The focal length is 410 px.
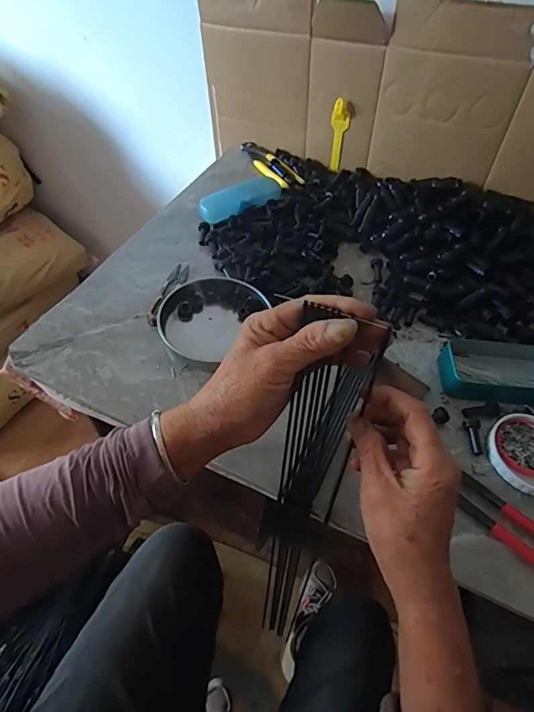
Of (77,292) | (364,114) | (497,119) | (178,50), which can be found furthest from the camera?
(178,50)

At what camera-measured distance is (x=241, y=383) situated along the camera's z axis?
0.270 meters

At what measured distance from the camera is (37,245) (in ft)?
3.902

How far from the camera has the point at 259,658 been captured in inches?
38.04

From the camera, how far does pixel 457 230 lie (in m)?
0.650

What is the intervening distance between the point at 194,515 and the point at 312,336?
38.96 inches

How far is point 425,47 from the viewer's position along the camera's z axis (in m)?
0.602

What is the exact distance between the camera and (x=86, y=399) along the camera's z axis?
1.540 feet

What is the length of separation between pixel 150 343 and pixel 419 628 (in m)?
0.401

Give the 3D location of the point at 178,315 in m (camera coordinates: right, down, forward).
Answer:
(-0.117, -0.054, 0.546)

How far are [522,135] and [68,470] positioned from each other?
0.757 metres

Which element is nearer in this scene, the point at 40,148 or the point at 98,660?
the point at 98,660

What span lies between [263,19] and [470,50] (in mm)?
328

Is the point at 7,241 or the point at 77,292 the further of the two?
the point at 7,241

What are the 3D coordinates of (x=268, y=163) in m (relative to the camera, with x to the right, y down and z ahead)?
(0.002, -0.370, 0.793)

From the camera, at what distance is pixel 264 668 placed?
950 millimetres

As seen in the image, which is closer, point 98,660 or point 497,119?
point 98,660

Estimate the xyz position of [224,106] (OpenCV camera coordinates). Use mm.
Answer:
(-84, -491, 810)

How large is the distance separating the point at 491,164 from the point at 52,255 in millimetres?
1130

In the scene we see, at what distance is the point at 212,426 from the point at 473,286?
0.463m

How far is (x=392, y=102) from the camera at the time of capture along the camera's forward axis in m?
0.679

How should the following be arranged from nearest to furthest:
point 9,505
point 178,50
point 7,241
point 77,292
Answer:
1. point 9,505
2. point 77,292
3. point 7,241
4. point 178,50

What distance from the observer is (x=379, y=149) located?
0.742m
